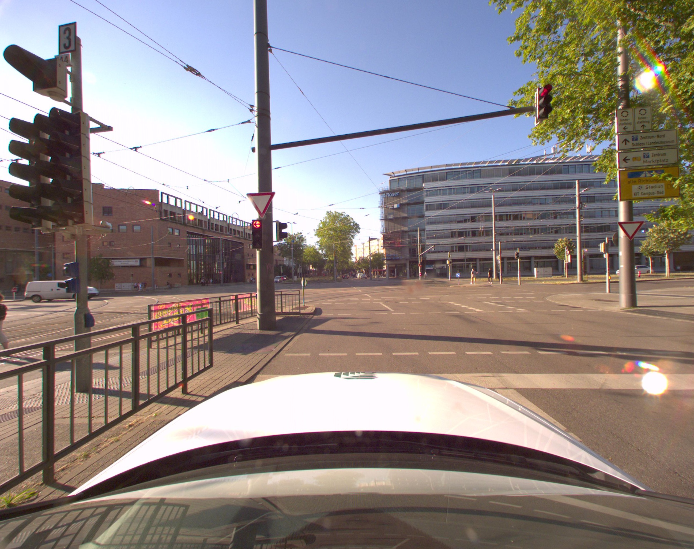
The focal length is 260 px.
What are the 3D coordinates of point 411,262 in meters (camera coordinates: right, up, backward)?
(15.64, 2.68, -67.52)

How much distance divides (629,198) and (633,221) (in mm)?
883

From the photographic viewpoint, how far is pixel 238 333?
7138mm

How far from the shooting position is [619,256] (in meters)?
57.9

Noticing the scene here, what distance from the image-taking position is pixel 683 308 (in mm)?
9210

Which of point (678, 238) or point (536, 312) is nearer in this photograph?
point (536, 312)

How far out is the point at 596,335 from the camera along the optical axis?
6244mm

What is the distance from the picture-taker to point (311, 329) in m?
7.49

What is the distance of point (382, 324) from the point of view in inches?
316

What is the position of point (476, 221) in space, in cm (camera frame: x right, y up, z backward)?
(2818, 1147, -5866)

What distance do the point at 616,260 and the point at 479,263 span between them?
29648mm

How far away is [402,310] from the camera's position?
10.7 meters

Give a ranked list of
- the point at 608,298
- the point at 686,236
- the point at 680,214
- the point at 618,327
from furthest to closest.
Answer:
the point at 686,236, the point at 608,298, the point at 680,214, the point at 618,327

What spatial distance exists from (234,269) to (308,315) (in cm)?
7148

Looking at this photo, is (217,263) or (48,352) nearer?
(48,352)

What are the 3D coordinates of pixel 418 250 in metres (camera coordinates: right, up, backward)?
(18.20, 6.05, -71.09)

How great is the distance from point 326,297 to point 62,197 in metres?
15.9

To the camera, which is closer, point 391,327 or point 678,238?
point 391,327

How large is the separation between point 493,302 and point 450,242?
49.2 metres

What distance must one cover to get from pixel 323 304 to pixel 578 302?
12.3 m

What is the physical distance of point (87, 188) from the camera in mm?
3157

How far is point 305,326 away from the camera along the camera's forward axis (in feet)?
25.9

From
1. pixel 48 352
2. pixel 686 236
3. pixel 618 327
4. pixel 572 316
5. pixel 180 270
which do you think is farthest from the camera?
pixel 180 270
